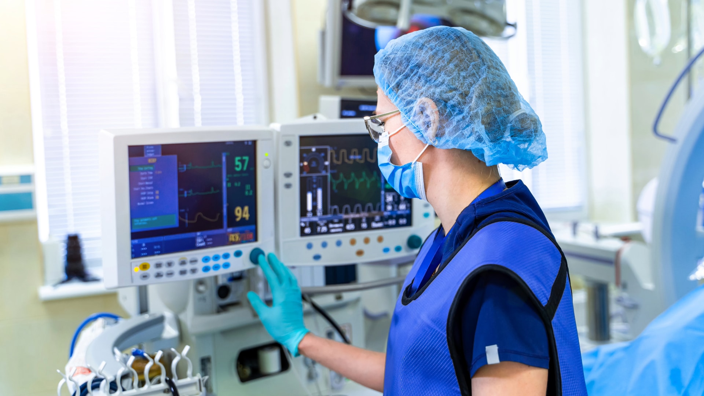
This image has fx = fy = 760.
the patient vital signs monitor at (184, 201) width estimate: 0.30 m
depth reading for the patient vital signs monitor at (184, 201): 1.25 m
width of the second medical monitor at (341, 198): 0.33 m
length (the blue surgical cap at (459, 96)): 0.26 m
